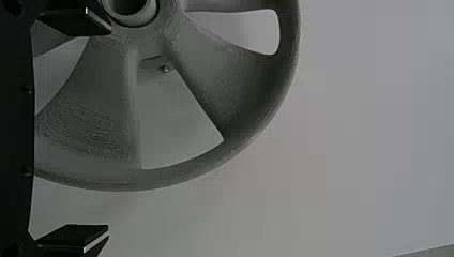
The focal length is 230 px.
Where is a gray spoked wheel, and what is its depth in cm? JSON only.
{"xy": [237, 78], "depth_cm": 20.4}
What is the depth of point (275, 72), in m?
0.203
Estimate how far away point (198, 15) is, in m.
0.284
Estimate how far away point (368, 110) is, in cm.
29.2
